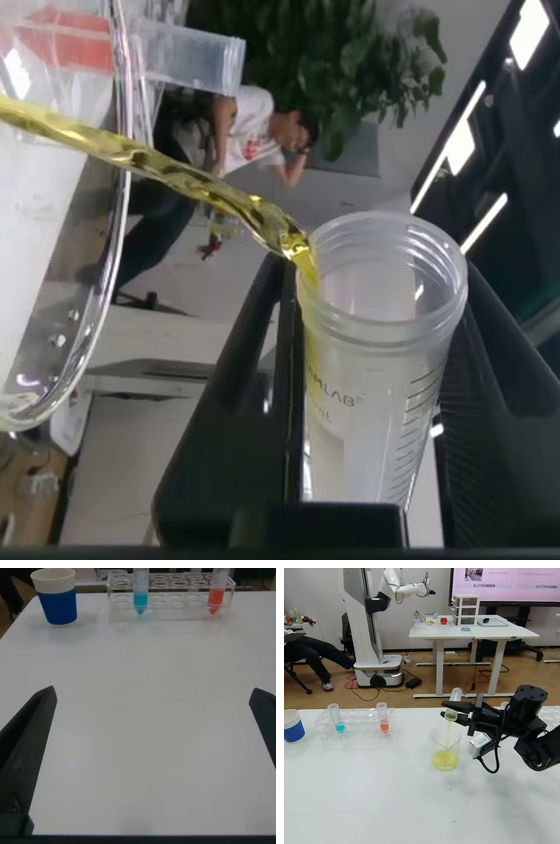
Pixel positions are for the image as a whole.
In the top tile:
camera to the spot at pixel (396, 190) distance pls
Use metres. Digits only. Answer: 4.264
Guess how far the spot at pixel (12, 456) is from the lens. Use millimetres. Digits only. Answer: 2118
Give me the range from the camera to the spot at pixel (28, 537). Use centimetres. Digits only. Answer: 238.6
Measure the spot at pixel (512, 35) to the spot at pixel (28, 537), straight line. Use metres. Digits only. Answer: 4.039
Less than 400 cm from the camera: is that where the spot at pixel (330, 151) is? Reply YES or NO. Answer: YES.
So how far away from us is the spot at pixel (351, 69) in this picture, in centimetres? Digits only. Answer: 265.9
